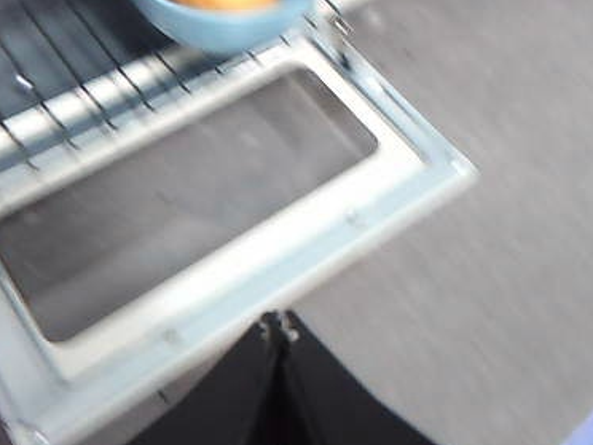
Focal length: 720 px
- the lowered door at (233, 270) z distance from camera: 39.1 cm
- the bowl at (233, 29) depth value: 37.9 cm
- dist the lowered door at (233, 270) to the bowl at (233, 29): 12.9 cm
